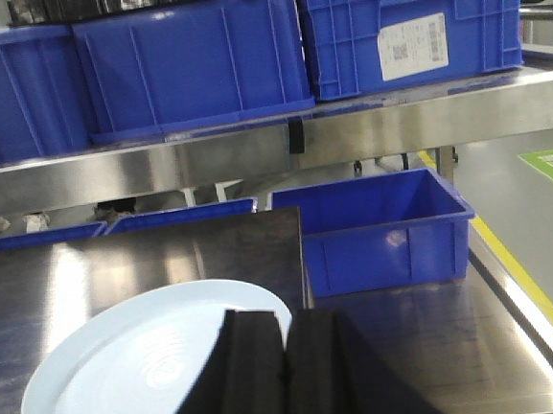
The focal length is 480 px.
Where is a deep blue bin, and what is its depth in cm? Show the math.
Location: (206, 62)
Edge pixels: (88, 83), (300, 46)
Size in the image = sqrt((300 - 88)^2 + (83 - 46)^2) = 215 px
Physical size ≈ 32.0 cm
Distance from the camera = focal length * physical size / size in the image = 480 * 32.0 / 215 = 71.4 cm
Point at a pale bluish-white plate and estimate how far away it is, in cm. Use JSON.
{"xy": [102, 398], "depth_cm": 32.8}
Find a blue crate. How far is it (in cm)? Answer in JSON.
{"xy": [393, 229], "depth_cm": 107.6}
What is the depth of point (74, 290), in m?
0.491
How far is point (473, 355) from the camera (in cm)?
88.8
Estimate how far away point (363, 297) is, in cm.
113.5
